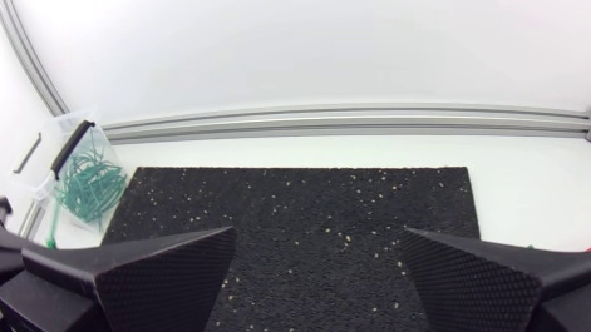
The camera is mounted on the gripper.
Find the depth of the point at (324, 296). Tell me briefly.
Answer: The depth is 0.301 metres.
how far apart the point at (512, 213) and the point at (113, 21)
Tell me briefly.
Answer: Approximately 0.739 metres.
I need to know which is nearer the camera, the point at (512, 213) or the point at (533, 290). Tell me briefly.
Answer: The point at (533, 290), it seems.
